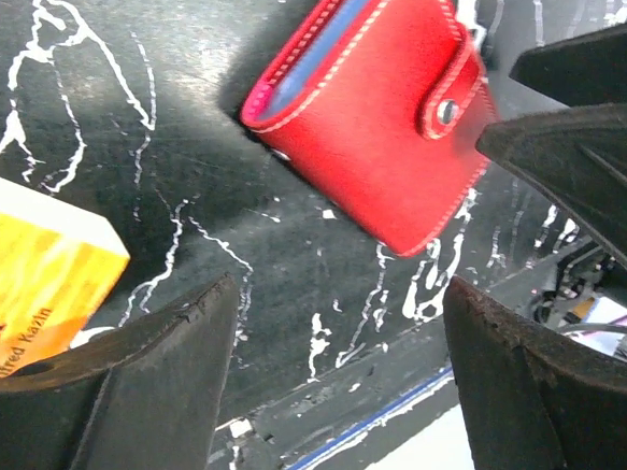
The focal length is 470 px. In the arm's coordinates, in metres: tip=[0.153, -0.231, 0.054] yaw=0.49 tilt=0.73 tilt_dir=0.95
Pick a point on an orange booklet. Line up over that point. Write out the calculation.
Orange booklet: pixel (13, 260)
Going straight down, the gripper lands at: (271, 225)
Gap right in the picture ≈ -0.077 m
Gap up in the picture ≈ 0.033 m, after correcting for the viewing angle (in raw pixels, the point is below the landing spot)
Picture right, in the arm's axes = (cos(yaw), sin(yaw)) = (cos(0.49), sin(0.49)) = (0.882, 0.471)
Picture up, in the arm's axes = (-sin(yaw), cos(yaw)) = (-0.471, 0.882)
Move = gap right · picture right + gap up · picture up = -0.077 · (0.882, 0.471) + 0.033 · (-0.471, 0.882) = (-0.083, -0.007) m
Goal = tip + move = (0.153, -0.231) + (-0.083, -0.007) = (0.070, -0.238) m
Distance to move = √((-0.083)² + (-0.007)²) = 0.083 m
Lined up to begin with (within 0.02 m)? 0.083 ≥ 0.02, so no
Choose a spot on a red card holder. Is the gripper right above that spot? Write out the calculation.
Red card holder: pixel (386, 117)
Going straight down, the gripper lands at: (271, 225)
Gap right in the picture ≈ 0.036 m
Gap up in the picture ≈ 0.041 m
Picture right, in the arm's axes = (cos(yaw), sin(yaw)) = (cos(0.49), sin(0.49)) = (0.882, 0.471)
Picture up, in the arm's axes = (-sin(yaw), cos(yaw)) = (-0.471, 0.882)
Move = gap right · picture right + gap up · picture up = 0.036 · (0.882, 0.471) + 0.041 · (-0.471, 0.882) = (0.012, 0.053) m
Goal = tip + move = (0.153, -0.231) + (0.012, 0.053) = (0.165, -0.178) m
Distance to move = √(0.012² + 0.053²) = 0.054 m
Lined up (within 0.02 m)? 0.054 ≥ 0.02, so no
